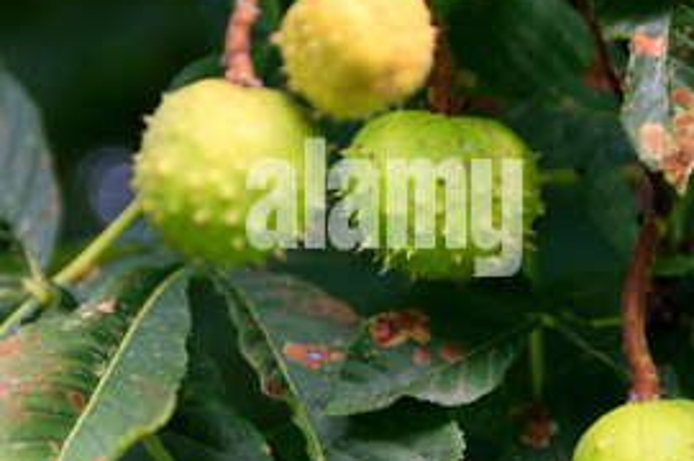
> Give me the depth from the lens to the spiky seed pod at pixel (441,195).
approx. 0.437 meters
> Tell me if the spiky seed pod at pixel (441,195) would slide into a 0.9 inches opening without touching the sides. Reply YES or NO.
NO
